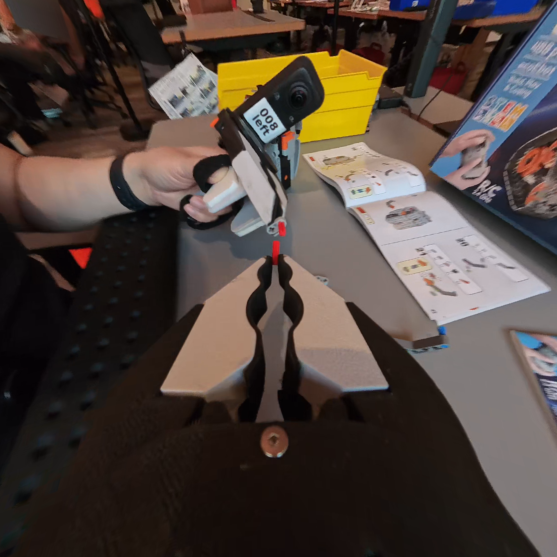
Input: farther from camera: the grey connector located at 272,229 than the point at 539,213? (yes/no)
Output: no
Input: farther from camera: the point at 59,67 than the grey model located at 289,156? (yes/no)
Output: yes
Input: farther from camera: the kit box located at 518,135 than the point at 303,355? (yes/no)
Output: yes
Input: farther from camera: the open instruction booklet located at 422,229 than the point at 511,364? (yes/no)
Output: yes
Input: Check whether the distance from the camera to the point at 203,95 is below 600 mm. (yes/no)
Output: no
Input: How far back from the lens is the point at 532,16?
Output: approximately 146.6 cm
